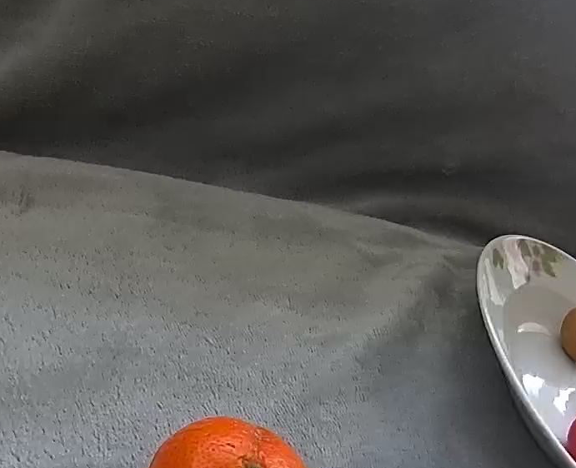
Measured from the camera, the dark grey cushion at (242, 35) is 9.0 inches away.
The vector from the point at (17, 385) to the dark grey cushion at (242, 35) has a length of 7.1 inches.
Checking the point at (25, 337) against the point at (396, 401), the farther from the camera turns out to be the point at (396, 401).
From where the picture was taken, the point at (498, 106) is about 11.1 inches away.
Measured from the camera, the point at (405, 465) is 6.2 inches away.
